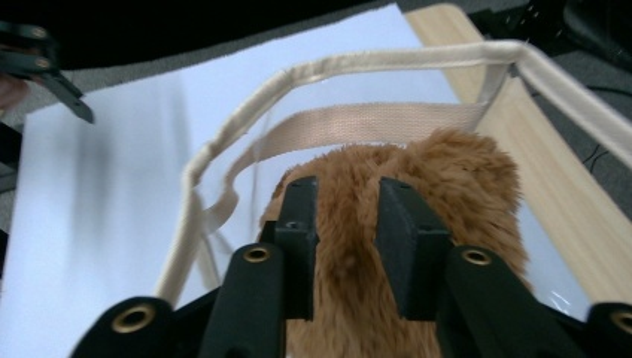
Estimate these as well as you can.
- Estimate the distance from the camera to pixel (240, 196). (in centimetres) Just the number.
= 33.4
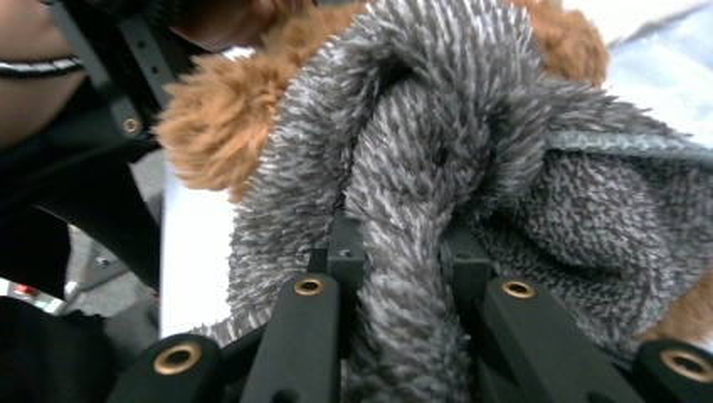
- Estimate the distance from the camera to pixel (140, 204). (in centimetres) Just the number.
= 44.7
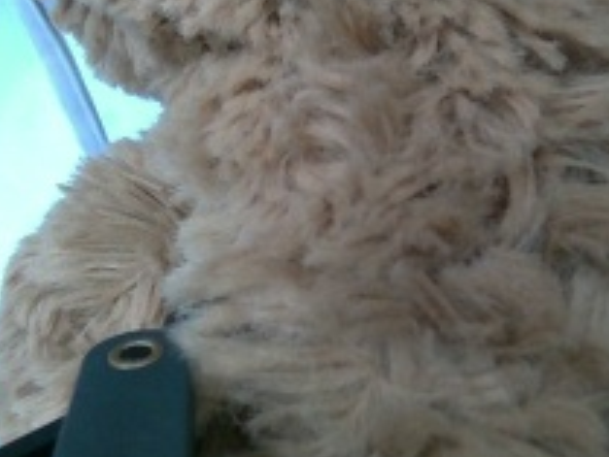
- Estimate the distance from the camera to pixel (493, 155). (in centimetres) Just the number.
= 7.4
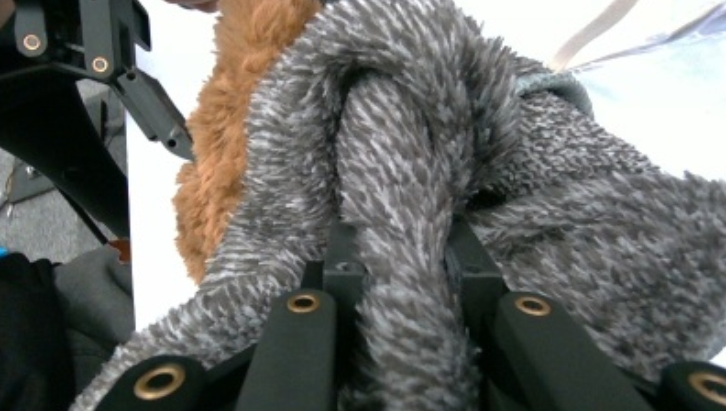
- Estimate the distance from the camera to pixel (176, 299). (in centimetres) Just the number.
= 22.8
